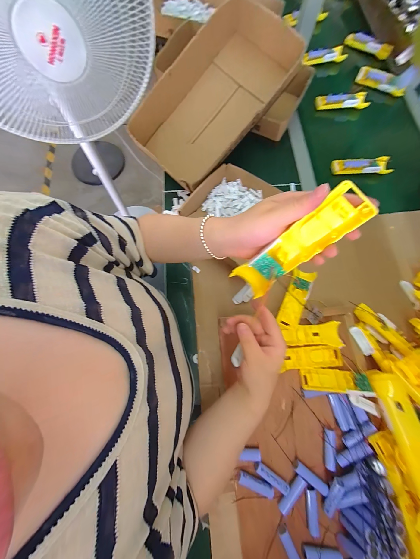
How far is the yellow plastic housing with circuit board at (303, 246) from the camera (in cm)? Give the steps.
Opposite edges: (248, 289), (366, 195)
Real span ≈ 17.3 cm
Span in the image = √((366 − 248)² + (289 − 195)²) = 151 px
Focal length ≈ 200 px
Distance = focal length × real span ÷ span in the image = 200 × 17.3 ÷ 151 = 22.9 cm
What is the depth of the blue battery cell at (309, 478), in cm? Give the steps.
Opposite edges: (294, 463), (328, 493)
Real span ≈ 8.2 cm
Span in the image = √((328 − 294)² + (493 − 463)²) = 45 px
Distance = focal length × real span ÷ span in the image = 200 × 8.2 ÷ 45 = 36.4 cm
